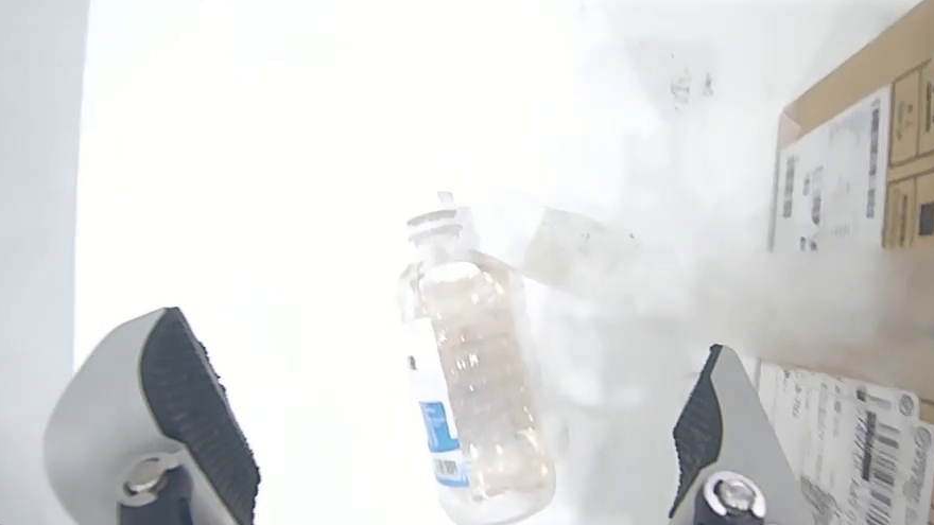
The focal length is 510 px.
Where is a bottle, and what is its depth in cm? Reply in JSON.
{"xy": [468, 362], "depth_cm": 26.3}
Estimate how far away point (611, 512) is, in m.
0.313
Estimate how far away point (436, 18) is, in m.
0.308
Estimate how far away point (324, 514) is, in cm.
34.5
